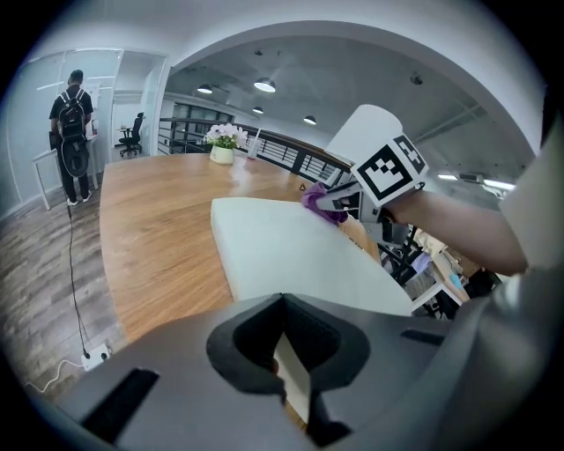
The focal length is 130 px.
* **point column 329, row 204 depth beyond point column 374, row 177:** 0.099 metres
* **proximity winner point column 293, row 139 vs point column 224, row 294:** point column 224, row 294
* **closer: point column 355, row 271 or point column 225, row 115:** point column 355, row 271
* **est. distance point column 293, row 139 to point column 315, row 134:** 4.668 metres
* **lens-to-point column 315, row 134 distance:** 4.349 metres
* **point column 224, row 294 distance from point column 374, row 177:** 0.238 metres
